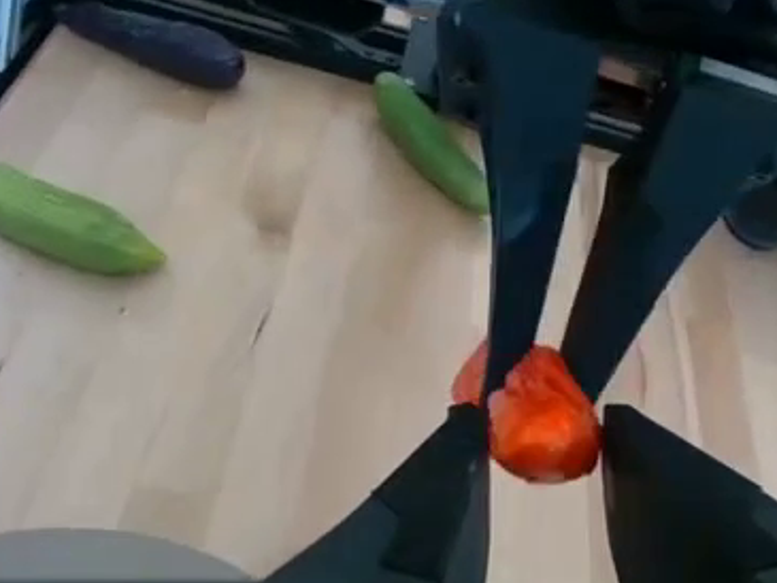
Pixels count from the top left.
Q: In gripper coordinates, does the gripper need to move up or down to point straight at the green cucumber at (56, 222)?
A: down
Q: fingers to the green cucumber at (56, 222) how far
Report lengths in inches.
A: 17.1 in
